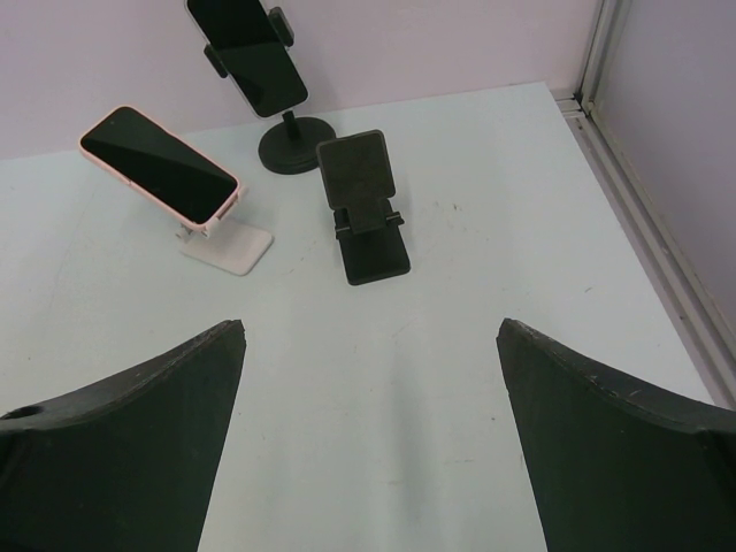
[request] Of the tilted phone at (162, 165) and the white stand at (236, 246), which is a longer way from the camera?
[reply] the white stand
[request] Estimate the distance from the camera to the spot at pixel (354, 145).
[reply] 43.4 cm
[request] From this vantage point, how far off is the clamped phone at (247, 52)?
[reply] 47.9 cm
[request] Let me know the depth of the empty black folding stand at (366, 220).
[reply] 45.2 cm
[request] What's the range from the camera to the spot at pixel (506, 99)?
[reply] 64.5 cm
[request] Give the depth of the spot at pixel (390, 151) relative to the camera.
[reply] 60.9 cm
